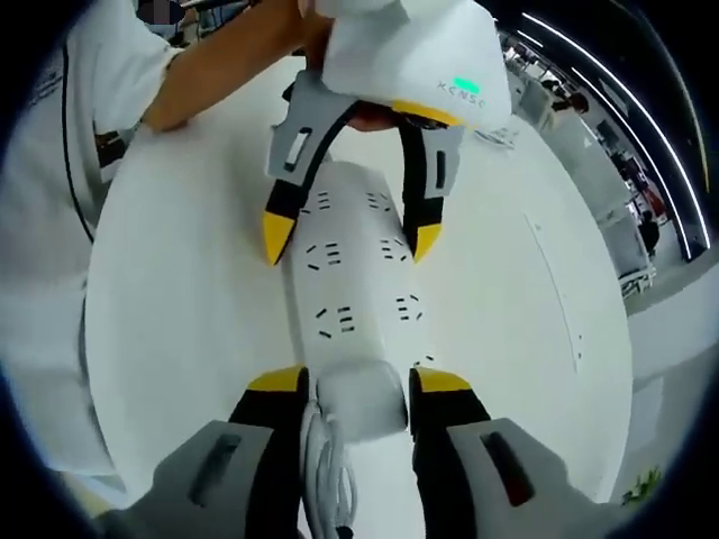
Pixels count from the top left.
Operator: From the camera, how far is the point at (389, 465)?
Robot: 0.129 metres
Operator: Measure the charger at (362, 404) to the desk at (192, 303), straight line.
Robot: 0.139 metres
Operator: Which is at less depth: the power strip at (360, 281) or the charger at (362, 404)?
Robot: The charger
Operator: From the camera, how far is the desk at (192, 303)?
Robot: 0.143 metres
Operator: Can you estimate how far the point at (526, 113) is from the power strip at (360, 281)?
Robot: 2.181 metres
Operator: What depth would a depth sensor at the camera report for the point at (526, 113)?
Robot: 1.268 metres
